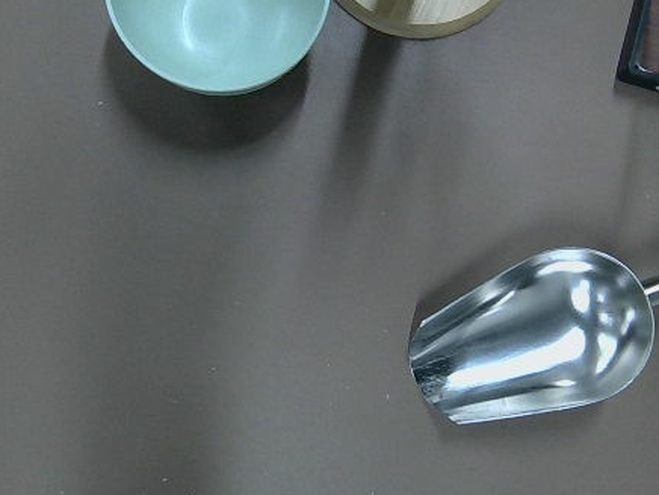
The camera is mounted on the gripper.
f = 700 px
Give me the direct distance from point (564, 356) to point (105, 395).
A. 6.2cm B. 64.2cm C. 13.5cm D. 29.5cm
D
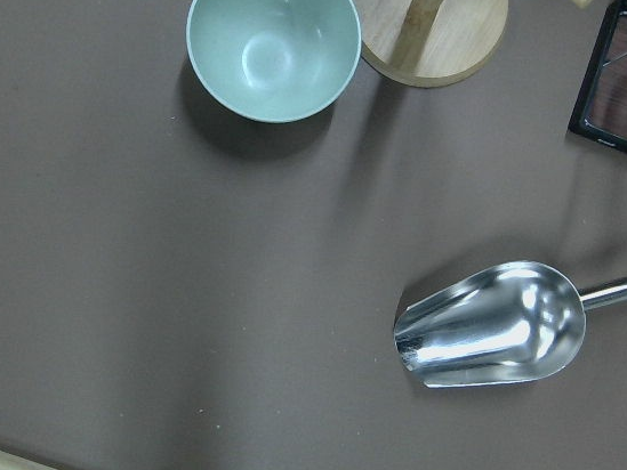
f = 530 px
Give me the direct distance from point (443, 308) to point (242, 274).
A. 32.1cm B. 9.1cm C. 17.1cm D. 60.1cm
C
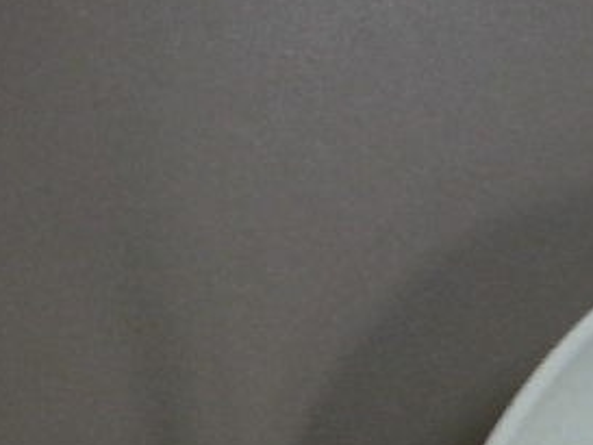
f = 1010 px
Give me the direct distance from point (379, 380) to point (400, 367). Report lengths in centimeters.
0.5cm
